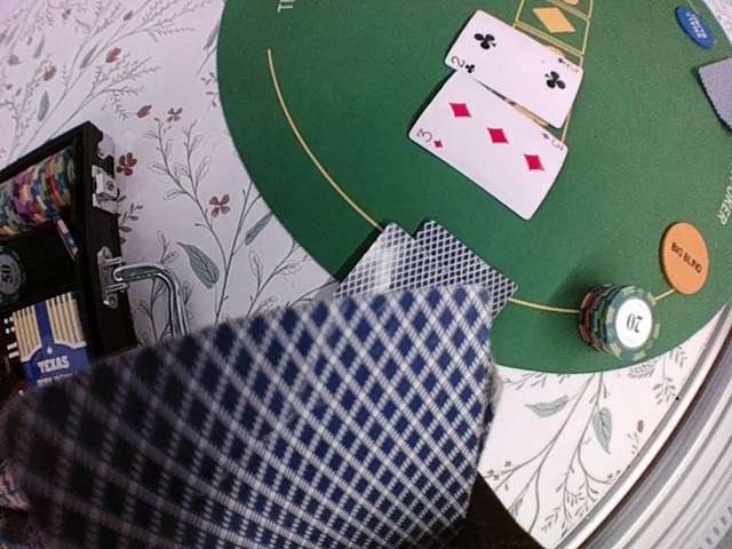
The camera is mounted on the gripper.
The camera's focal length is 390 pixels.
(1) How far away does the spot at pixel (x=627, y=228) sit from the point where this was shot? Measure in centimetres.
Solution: 20.8 centimetres
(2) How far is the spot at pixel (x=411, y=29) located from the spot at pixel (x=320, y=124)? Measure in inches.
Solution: 3.6 inches
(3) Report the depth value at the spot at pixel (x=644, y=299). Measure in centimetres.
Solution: 17.0 centimetres
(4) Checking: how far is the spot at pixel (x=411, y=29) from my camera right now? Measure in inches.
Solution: 8.8 inches
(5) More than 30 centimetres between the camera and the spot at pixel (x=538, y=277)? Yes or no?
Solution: no
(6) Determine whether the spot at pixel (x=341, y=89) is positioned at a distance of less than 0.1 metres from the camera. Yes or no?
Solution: no
